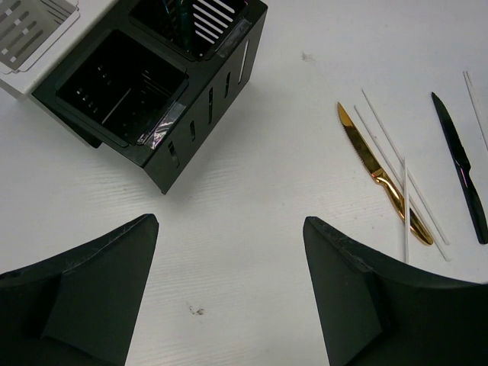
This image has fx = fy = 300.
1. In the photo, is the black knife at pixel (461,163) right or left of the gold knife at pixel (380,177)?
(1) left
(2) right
(2)
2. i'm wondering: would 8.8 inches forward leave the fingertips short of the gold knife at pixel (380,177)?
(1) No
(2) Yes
(1)
